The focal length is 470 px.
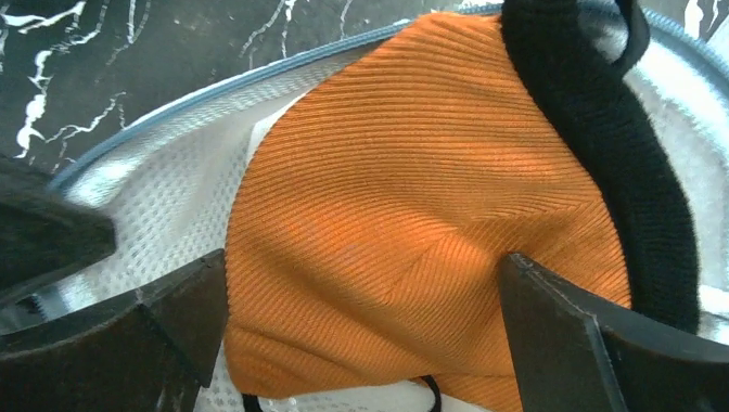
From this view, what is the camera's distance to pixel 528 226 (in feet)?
0.427

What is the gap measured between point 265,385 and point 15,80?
21.5 centimetres

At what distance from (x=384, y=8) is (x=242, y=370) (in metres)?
0.185

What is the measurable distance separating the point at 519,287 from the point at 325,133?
6.6 centimetres

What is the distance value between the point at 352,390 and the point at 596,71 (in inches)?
5.28

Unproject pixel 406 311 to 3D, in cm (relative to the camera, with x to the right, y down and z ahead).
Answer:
(1.3, 3.2, 14.4)

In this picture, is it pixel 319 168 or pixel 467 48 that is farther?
pixel 319 168

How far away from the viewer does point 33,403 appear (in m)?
0.067

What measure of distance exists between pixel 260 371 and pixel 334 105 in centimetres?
9.6

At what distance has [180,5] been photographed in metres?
0.248

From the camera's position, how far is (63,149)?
253mm

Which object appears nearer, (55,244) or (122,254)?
(55,244)

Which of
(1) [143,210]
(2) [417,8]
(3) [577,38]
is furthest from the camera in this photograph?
(2) [417,8]

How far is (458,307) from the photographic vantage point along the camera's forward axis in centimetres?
14.6

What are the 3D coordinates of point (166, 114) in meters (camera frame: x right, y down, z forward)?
(-0.048, -0.022, 0.116)

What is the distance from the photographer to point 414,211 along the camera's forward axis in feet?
0.435

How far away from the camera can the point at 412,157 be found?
11.7 centimetres

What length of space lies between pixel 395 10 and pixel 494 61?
157mm

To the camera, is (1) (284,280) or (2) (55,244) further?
(1) (284,280)

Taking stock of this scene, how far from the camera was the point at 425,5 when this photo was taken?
0.241m

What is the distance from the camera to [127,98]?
0.251 m

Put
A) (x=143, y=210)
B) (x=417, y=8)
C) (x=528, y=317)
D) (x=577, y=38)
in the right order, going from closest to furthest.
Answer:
1. (x=577, y=38)
2. (x=528, y=317)
3. (x=143, y=210)
4. (x=417, y=8)

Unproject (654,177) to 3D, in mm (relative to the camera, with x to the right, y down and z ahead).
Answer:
(71, -7, 111)
